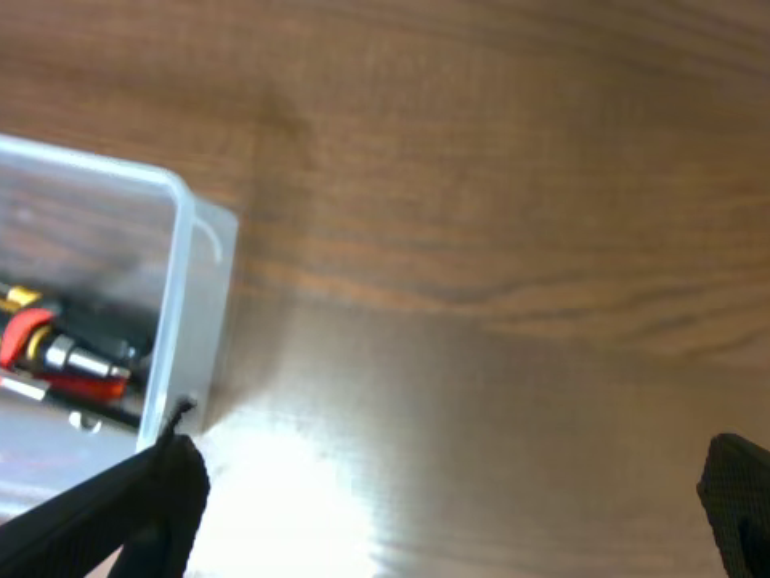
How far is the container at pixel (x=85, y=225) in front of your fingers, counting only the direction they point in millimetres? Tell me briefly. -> Still 267 millimetres.
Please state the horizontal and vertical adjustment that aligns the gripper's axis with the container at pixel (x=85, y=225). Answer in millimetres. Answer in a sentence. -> You'd move 252 millimetres left and 38 millimetres down.
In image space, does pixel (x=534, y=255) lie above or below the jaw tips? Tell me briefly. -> Pixel (x=534, y=255) appears above the jaw tips in the image.
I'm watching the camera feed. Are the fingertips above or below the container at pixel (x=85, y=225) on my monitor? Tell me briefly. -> In the photo, the fingertips are below the container at pixel (x=85, y=225).
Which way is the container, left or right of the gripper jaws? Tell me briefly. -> Left, I think.
